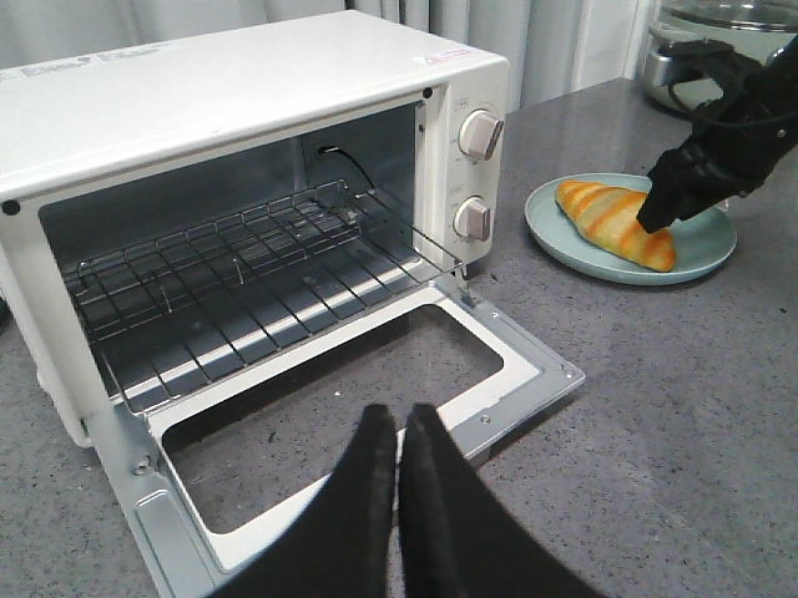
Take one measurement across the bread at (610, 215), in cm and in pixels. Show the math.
True size: about 12.8 cm
Opposite edges: (557, 195), (672, 240)
Size in the image = sqrt((672 - 557)^2 + (240 - 195)^2) = 123 px
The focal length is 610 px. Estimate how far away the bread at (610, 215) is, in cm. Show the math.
Distance from the camera = focal length * true size / size in the image = 610 * 12.8 / 123 = 63.5 cm
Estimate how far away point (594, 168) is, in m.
0.75
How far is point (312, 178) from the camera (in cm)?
57.0
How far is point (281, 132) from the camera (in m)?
0.36
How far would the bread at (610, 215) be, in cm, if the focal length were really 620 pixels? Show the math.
Distance from the camera = focal length * true size / size in the image = 620 * 12.8 / 123 = 64.5 cm
